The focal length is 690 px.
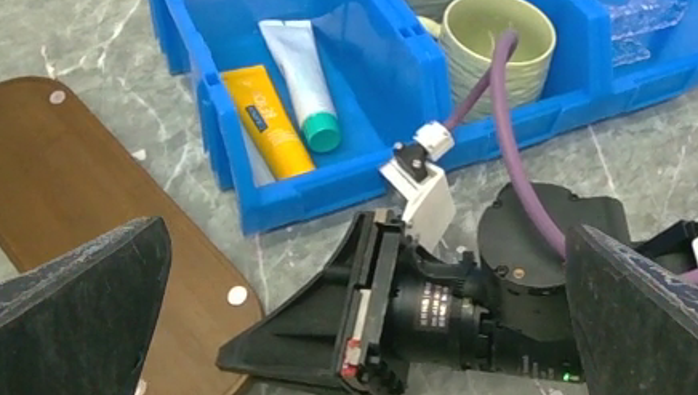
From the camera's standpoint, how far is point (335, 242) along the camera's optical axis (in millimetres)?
514

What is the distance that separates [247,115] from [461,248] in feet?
0.651

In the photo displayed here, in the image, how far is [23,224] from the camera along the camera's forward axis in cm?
47.4

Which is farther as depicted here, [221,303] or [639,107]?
[639,107]

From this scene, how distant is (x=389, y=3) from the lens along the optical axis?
1.676 ft

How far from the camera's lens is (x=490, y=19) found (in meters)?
0.569

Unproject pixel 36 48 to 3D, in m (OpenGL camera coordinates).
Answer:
(-0.273, 0.131, -0.613)

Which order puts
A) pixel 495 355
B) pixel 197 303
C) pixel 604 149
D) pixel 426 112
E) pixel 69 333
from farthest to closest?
pixel 604 149 > pixel 426 112 > pixel 197 303 > pixel 495 355 > pixel 69 333

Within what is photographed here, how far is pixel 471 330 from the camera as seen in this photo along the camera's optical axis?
0.366m

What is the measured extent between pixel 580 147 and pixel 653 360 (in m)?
0.521

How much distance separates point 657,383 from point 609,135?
0.544 m

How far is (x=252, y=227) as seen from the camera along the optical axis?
480 millimetres

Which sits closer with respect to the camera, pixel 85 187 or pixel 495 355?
pixel 495 355

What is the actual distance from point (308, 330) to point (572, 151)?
308 mm

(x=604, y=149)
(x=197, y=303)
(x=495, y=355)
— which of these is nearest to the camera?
(x=495, y=355)

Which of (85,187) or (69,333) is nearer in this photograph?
(69,333)

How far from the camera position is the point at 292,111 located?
583 mm

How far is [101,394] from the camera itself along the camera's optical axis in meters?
0.123

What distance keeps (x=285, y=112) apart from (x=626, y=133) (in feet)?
0.996

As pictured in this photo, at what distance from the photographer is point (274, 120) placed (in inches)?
21.42

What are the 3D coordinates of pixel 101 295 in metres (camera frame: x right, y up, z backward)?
(-0.042, -0.016, -0.121)

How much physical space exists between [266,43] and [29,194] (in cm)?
24.5

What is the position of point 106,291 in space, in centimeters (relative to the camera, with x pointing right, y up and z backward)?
(-4.2, -1.6, -12.3)
